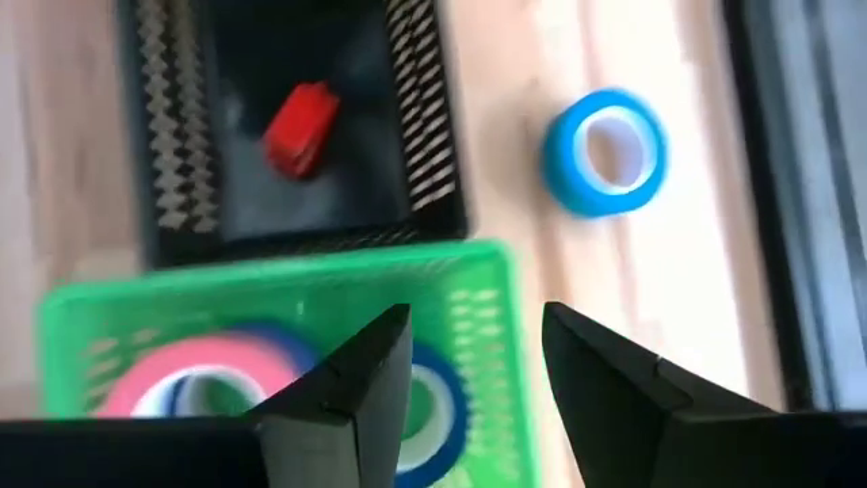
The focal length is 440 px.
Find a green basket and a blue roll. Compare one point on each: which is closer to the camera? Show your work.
Green basket: pixel (110, 320), depth ≈ 14.9 cm
Blue roll: pixel (610, 110), depth ≈ 21.6 cm
Comparison: 14.9 < 21.6
Closer: green basket
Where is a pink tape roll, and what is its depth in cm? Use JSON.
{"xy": [241, 361], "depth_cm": 14.4}
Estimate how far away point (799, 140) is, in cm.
25.0
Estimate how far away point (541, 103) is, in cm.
23.3
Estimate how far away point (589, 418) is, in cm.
8.0
